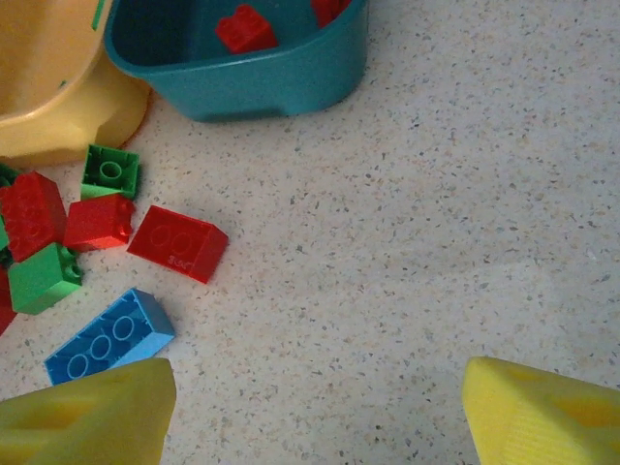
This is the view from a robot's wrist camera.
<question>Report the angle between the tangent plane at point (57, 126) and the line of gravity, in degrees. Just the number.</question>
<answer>12</answer>
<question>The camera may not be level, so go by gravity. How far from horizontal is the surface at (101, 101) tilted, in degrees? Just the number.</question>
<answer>78</answer>
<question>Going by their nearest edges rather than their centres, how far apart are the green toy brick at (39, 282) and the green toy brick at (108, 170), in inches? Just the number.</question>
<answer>1.3</answer>
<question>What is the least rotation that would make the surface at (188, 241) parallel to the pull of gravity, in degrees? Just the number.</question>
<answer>89</answer>
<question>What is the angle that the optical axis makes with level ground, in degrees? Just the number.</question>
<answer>64</answer>
